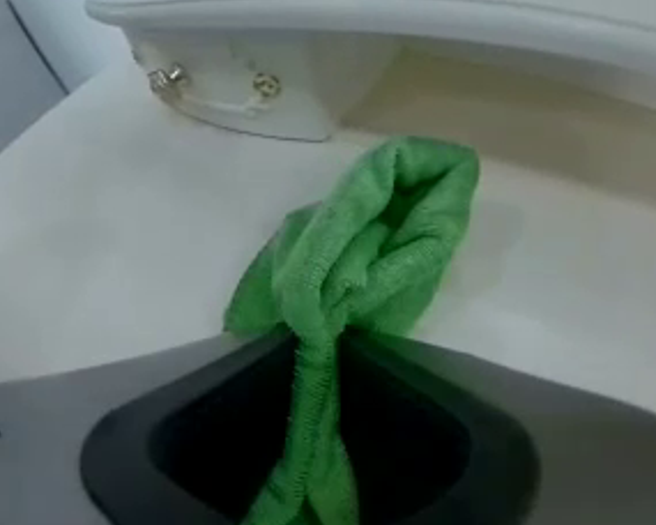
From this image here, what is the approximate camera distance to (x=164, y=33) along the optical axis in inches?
5.75

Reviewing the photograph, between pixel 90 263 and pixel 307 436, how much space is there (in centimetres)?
14.2

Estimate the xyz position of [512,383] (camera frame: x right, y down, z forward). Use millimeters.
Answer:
(43, 31, 81)

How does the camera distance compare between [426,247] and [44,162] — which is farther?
[44,162]

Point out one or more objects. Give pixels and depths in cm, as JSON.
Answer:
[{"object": "back shelf", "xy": [555, 14], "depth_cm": 6.5}, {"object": "tabletop", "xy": [44, 245], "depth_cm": 18.4}, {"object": "cloth", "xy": [364, 236], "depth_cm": 11.5}]

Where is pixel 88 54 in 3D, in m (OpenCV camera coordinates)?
(-0.592, -0.462, 0.633)

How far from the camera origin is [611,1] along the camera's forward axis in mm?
64

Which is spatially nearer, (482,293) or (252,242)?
(482,293)

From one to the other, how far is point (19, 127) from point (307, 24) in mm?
1415

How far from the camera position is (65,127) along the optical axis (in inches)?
9.67

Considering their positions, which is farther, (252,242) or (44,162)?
(44,162)

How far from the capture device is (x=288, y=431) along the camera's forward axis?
0.114 m

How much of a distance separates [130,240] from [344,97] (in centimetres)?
13.9

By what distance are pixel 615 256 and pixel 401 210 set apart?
9.4 centimetres

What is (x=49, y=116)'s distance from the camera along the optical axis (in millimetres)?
264

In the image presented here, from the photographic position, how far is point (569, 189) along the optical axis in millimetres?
140

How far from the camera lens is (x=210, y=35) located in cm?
13.5

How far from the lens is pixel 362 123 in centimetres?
18.2
